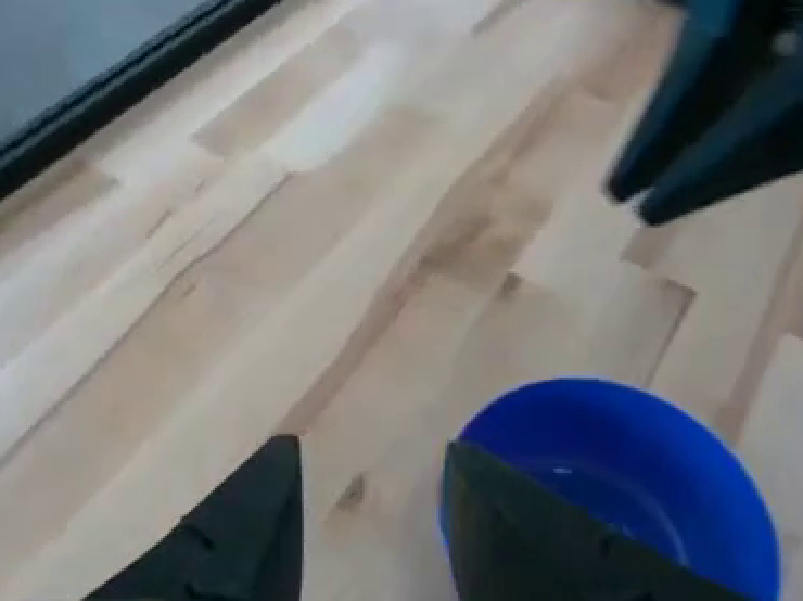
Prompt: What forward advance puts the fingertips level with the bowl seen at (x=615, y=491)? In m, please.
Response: About 0.167 m along the axis.

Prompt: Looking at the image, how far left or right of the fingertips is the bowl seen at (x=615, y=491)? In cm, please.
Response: Maybe 11.8 cm right.

